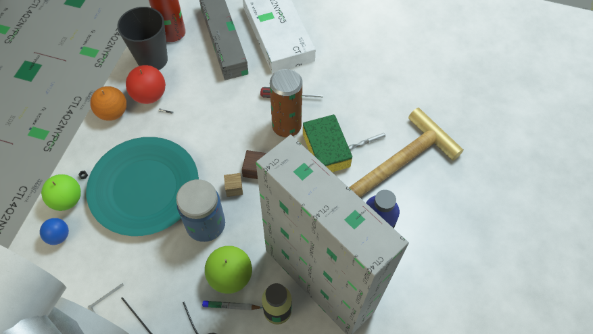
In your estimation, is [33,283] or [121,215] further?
[121,215]

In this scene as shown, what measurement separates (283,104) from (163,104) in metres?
0.26

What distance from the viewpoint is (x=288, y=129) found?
98.5 cm

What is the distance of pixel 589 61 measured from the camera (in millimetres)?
1101

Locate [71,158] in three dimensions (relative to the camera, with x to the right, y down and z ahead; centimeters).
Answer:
(-39.2, -1.5, 98.9)

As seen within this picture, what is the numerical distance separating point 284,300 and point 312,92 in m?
0.43

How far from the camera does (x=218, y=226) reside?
2.919 ft

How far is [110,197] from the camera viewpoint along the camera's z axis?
3.107 ft

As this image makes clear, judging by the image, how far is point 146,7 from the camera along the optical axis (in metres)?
1.03

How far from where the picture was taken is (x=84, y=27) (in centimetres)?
203.6

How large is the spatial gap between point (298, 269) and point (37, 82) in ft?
4.82

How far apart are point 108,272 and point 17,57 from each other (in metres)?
1.38

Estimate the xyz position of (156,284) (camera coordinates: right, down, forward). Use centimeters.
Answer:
(-21.7, 18.3, 88.2)

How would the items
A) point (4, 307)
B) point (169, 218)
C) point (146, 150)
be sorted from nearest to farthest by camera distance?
point (4, 307) < point (169, 218) < point (146, 150)

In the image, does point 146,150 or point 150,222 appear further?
point 146,150

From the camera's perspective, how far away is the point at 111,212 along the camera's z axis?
929 millimetres

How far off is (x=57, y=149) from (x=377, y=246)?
4.789ft

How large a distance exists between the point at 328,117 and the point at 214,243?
0.961 ft

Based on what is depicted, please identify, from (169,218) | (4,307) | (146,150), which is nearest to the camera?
(4,307)

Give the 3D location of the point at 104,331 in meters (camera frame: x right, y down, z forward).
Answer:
(-0.217, 0.186, 0.642)

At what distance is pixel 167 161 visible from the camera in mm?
980

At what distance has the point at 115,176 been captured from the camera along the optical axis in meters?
0.97
